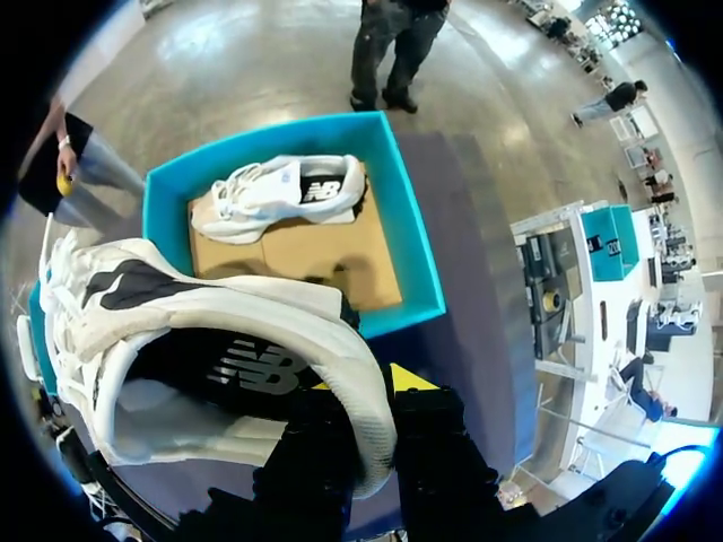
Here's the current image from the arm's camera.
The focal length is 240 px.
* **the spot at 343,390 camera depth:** 0.071 metres
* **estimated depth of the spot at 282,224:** 0.374 metres
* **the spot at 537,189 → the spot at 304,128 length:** 2.082 metres
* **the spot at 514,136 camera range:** 1.615 metres
